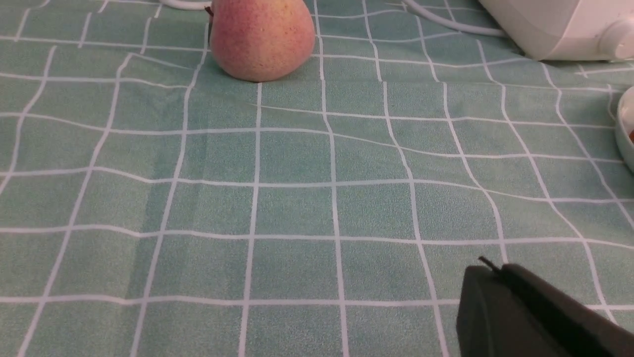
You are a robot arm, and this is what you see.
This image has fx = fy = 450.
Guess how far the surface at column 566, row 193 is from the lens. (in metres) about 0.296m
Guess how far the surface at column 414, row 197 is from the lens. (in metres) about 0.272m
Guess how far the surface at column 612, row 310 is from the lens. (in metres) about 0.236m
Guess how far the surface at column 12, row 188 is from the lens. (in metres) about 0.244m
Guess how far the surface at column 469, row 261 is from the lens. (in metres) about 0.247m
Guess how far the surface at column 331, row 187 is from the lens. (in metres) about 0.271m
